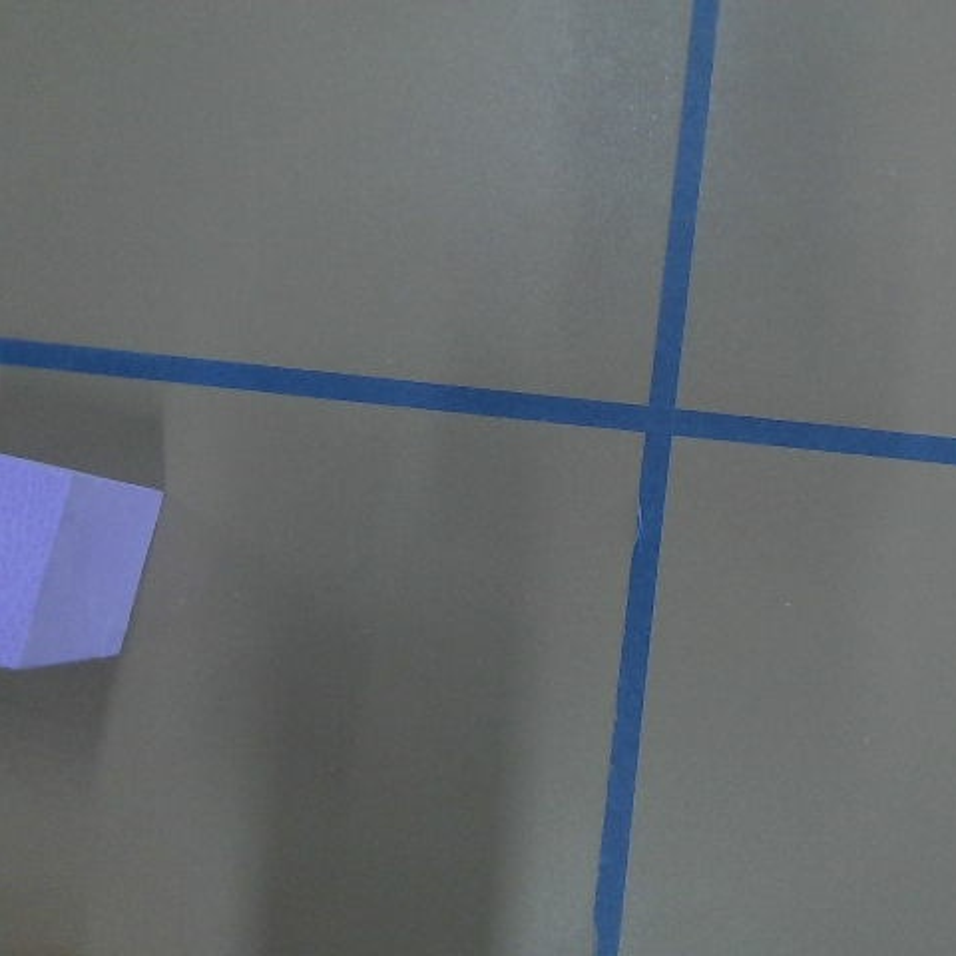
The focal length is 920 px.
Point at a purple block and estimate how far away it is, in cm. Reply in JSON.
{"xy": [44, 578], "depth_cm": 27.6}
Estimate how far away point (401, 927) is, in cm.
32.6
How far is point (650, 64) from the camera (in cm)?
35.3
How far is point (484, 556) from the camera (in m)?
0.337
